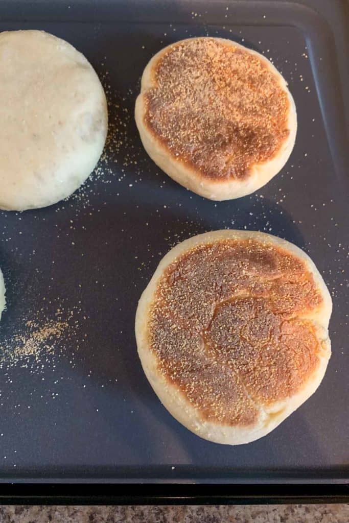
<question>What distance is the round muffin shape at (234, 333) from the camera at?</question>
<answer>I'd say 30.2 cm.</answer>
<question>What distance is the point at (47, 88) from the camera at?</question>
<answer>I'd say 32.5 cm.</answer>
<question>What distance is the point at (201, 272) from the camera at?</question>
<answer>I'd say 31.0 cm.</answer>
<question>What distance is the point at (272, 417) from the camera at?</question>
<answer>I'd say 29.9 cm.</answer>
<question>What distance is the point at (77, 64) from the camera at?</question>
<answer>I'd say 33.3 cm.</answer>
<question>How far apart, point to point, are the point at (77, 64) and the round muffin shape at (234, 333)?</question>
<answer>roughly 15.9 cm</answer>
